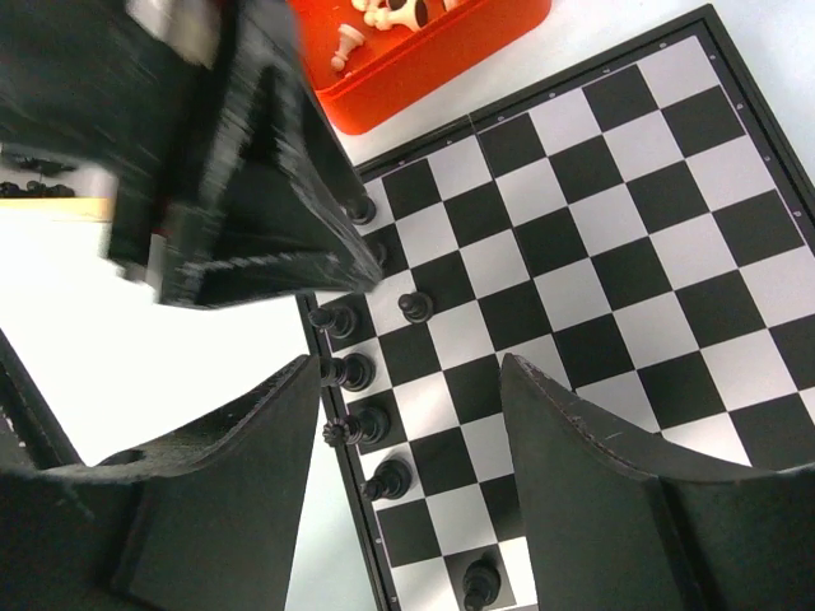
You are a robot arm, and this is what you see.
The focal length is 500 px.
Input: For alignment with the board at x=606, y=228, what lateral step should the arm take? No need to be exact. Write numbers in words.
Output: Right: twelve centimetres.
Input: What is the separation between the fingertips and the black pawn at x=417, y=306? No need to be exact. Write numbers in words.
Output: Seventeen centimetres.
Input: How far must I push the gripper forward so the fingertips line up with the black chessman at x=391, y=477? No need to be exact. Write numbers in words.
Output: Three centimetres.
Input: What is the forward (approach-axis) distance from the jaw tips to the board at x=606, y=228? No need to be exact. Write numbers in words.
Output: Fourteen centimetres.
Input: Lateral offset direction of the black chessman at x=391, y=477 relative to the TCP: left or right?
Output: Left.
